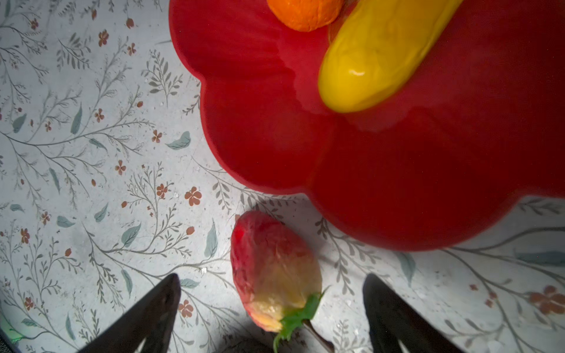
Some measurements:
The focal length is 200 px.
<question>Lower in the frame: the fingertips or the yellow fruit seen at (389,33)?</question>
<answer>the fingertips</answer>
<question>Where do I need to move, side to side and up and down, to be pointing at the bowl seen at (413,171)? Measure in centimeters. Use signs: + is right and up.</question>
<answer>(7.4, 4.1)</answer>
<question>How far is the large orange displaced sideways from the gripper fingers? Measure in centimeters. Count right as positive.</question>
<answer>1.8</answer>
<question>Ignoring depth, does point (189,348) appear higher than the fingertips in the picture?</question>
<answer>no</answer>
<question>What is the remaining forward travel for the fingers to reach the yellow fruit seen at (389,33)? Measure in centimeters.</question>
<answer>4.0</answer>
